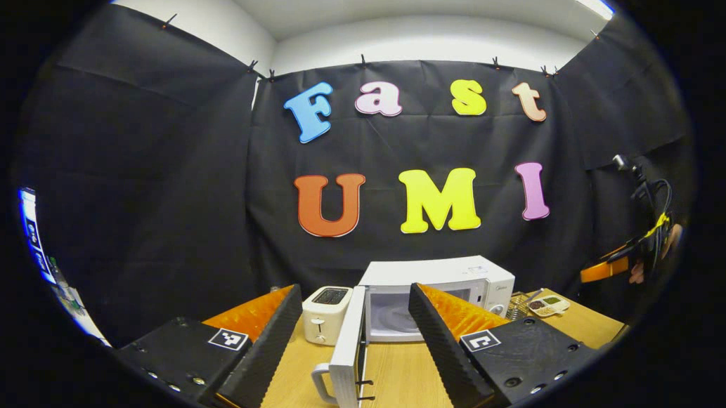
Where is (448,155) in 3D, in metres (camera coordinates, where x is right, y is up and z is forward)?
(0.387, 0.243, 0.937)

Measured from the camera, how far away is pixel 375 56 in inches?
40.97

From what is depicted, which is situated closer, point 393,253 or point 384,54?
point 393,253

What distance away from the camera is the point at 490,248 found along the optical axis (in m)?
0.868

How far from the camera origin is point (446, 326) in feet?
0.298

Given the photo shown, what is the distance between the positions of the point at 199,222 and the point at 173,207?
0.140 meters

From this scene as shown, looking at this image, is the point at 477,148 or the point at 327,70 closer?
the point at 477,148

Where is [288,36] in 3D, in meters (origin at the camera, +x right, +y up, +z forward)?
(-0.859, 2.142, 1.757)

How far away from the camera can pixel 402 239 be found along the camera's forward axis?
3.036 feet

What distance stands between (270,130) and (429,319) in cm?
116.9

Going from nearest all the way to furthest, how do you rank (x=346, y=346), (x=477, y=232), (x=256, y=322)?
1. (x=256, y=322)
2. (x=346, y=346)
3. (x=477, y=232)

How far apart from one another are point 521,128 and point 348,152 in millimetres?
896

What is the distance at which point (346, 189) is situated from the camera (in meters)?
0.971

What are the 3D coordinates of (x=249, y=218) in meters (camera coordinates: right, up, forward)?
(-0.551, -0.086, 0.992)

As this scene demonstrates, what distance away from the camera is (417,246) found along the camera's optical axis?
0.916 m

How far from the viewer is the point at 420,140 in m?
0.959

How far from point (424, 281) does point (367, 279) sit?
15.2 cm

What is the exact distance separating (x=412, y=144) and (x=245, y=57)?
1.796 metres

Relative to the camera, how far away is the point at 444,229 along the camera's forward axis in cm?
91.0

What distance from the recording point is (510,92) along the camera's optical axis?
35.73 inches

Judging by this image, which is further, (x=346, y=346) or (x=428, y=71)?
(x=428, y=71)

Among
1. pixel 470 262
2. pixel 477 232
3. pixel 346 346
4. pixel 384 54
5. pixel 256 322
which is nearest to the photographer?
pixel 256 322

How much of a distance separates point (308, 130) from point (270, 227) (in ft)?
1.823
